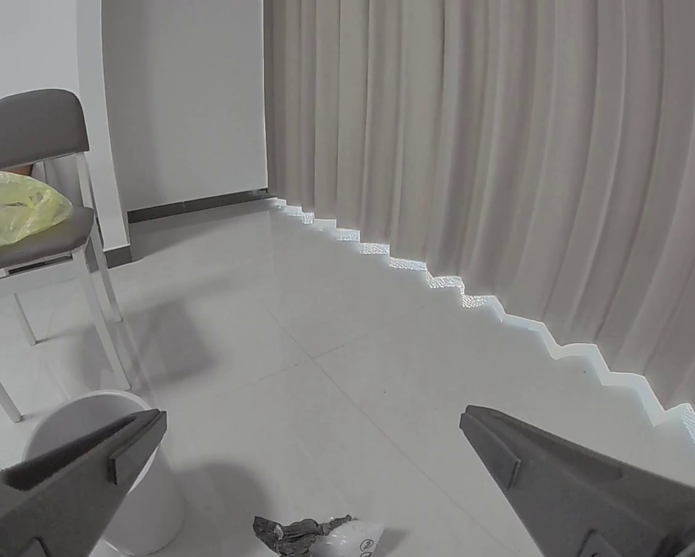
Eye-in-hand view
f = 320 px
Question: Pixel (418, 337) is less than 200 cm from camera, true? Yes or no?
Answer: Yes

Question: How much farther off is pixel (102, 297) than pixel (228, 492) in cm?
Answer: 54.7

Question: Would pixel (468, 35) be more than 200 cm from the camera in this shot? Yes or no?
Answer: No

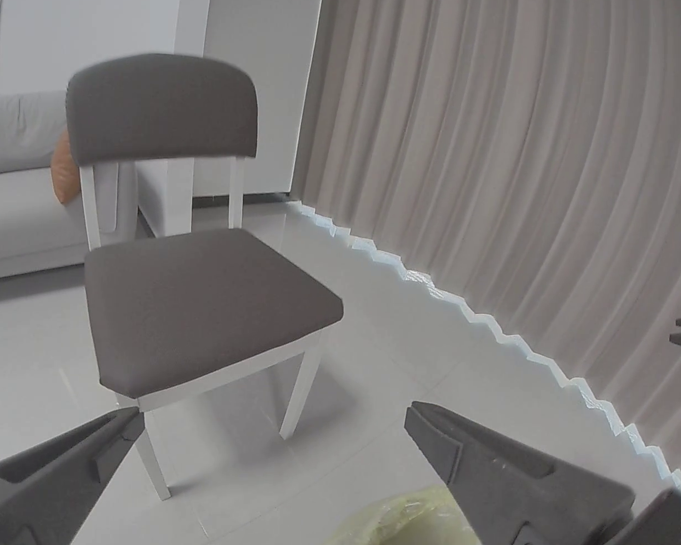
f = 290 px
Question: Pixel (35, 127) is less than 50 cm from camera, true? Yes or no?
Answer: No

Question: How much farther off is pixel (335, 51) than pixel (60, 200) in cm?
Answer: 109.8

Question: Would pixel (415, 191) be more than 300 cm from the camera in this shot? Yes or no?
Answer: No

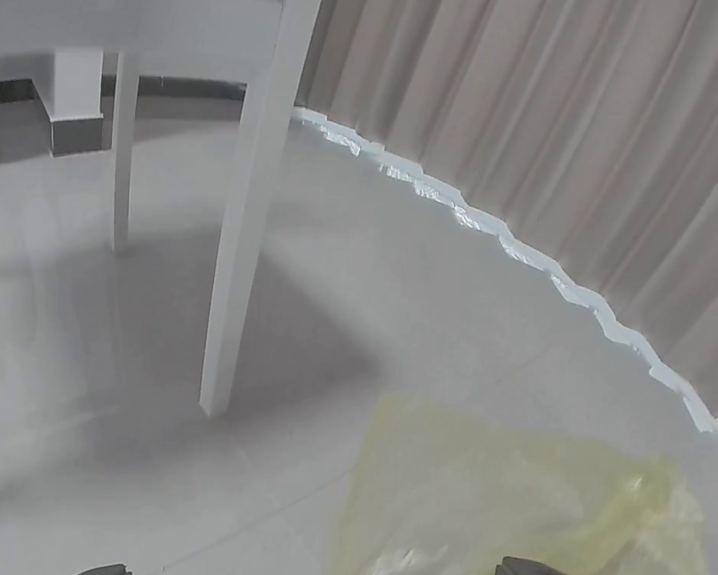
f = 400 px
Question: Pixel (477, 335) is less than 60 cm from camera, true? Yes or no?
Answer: No

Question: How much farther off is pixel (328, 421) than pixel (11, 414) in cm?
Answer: 15.8

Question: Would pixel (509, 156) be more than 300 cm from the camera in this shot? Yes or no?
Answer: No

